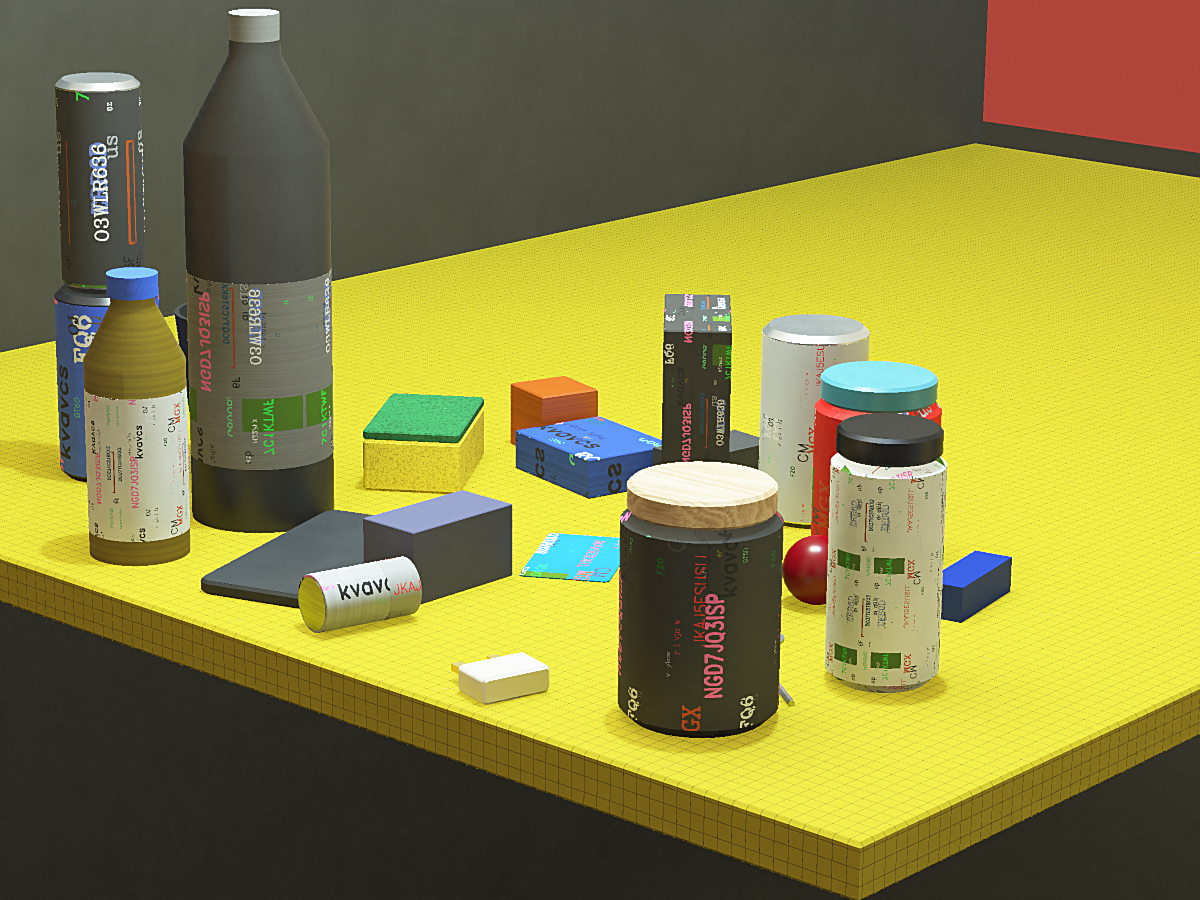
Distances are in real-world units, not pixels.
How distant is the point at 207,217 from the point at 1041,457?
1.942 ft

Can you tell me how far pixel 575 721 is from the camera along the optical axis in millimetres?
1619

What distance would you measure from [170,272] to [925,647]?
98.1 centimetres

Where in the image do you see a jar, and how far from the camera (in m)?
(700, 599), 1.572 m

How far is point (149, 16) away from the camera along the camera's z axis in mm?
2401

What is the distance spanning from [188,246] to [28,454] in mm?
259

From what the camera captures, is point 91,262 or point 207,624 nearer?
point 207,624

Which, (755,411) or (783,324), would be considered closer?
(783,324)

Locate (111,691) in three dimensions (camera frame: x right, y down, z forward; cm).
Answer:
(-38.6, 19.1, 250.2)

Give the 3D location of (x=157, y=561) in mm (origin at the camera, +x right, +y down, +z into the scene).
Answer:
(-261, 66, 1863)

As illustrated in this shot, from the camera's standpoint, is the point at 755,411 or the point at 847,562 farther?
the point at 755,411

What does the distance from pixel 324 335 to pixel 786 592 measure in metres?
0.33

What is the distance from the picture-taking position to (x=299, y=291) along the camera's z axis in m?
1.90

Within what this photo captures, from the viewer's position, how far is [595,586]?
6.013 feet

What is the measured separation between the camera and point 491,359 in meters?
2.35

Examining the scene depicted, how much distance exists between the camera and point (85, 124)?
1.97 metres

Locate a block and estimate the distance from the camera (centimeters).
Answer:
(974, 584), 178.4 centimeters

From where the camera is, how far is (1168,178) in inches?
121.13

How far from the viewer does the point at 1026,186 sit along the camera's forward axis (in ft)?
9.94
